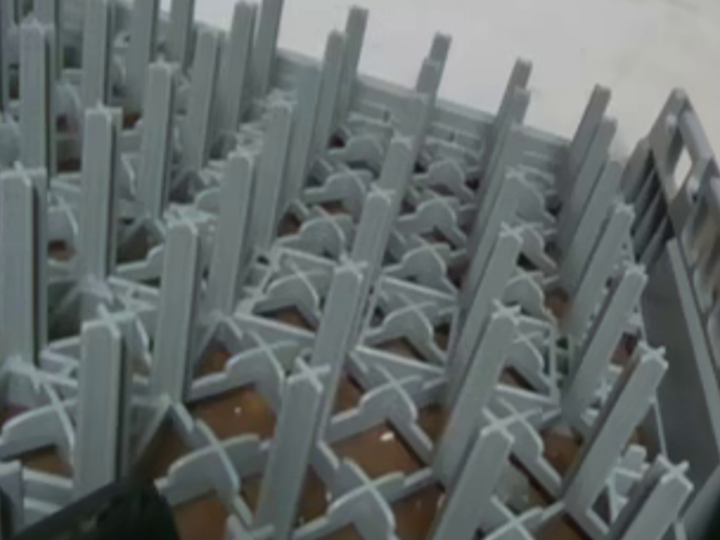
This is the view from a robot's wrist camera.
Need depth of the spot at pixel <195, 145> from the camera.
Answer: 0.437 m
What's the range from the camera to the spot at pixel <557, 434>?
Answer: 0.334 m
Would the spot at pixel <176, 477> be more than 0.2 m from the camera in this shot?
Answer: yes
Which has the larger distance to the camera, the spot at pixel <553, 31> or the spot at pixel <697, 425>?
Answer: the spot at pixel <553, 31>
Camera distance of the spot at pixel <41, 283>?
Answer: 0.286 m
Using depth, how far is the spot at pixel <557, 434> from the spot at pixel <176, 477>?
Answer: 0.159 m
If I drew a straight line from the spot at pixel <41, 283> to the spot at pixel <553, 31>, how long would it be?
Answer: 0.404 m
